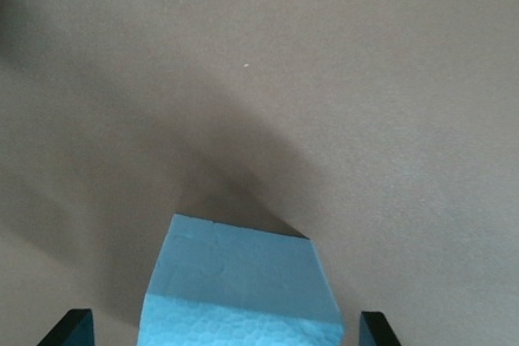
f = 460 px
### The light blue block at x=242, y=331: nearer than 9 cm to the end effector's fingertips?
yep

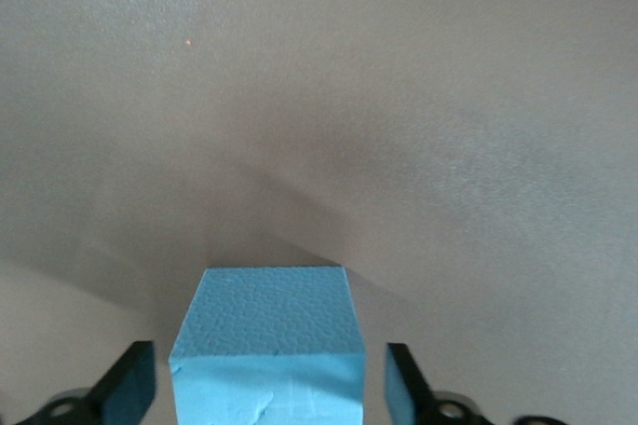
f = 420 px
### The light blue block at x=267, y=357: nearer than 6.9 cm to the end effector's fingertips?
yep

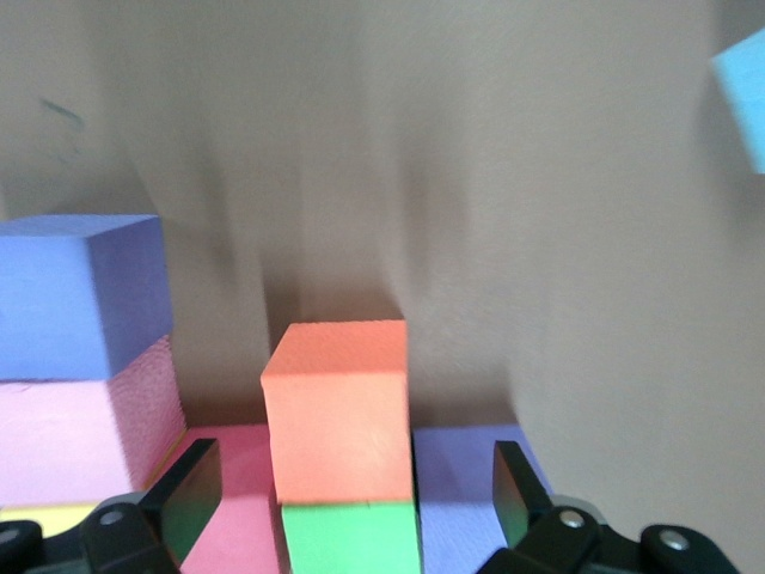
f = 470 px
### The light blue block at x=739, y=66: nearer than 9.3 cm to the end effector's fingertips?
nope

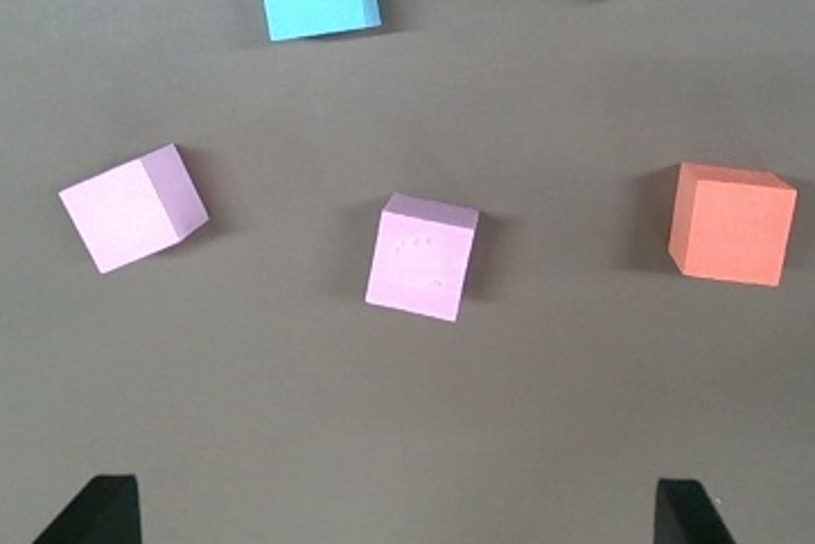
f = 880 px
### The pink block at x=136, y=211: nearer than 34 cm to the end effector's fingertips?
nope

